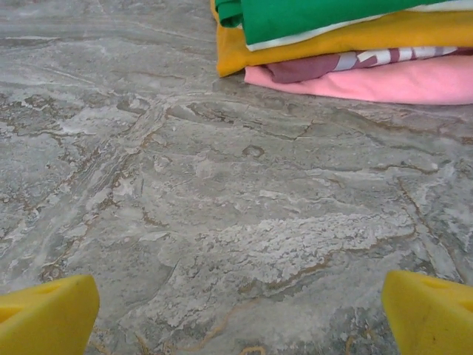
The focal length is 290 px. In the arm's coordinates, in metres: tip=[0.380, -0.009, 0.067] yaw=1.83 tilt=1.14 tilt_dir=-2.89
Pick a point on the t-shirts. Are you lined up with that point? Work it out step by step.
T-shirts: pixel (347, 45)
Going straight down, the gripper lands at: (238, 326)
Offset right in the picture: about 0.085 m
Offset up in the picture: about 0.188 m
Picture right, in the arm's axes = (cos(yaw), sin(yaw)) = (cos(1.83), sin(1.83)) = (-0.256, 0.967)
Picture up, in the arm's axes = (-sin(yaw), cos(yaw)) = (-0.967, -0.256)
Move = offset right * picture right + offset up * picture up = 0.085 * (-0.256, 0.967) + 0.188 * (-0.967, -0.256) = (-0.204, 0.034) m
Goal = tip + move = (0.380, -0.009) + (-0.204, 0.034) = (0.176, 0.025) m
Distance to move = sqrt((-0.204)^2 + 0.034^2) = 0.207 m
Lined up (within 0.02 m)? 0.207 >= 0.02, so no
